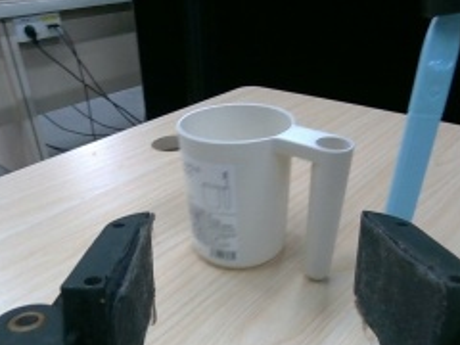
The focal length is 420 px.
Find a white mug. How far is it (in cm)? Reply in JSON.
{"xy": [234, 206], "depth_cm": 26.2}
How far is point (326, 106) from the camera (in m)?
0.597
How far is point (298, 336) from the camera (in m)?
0.244
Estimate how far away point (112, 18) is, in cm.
163.9
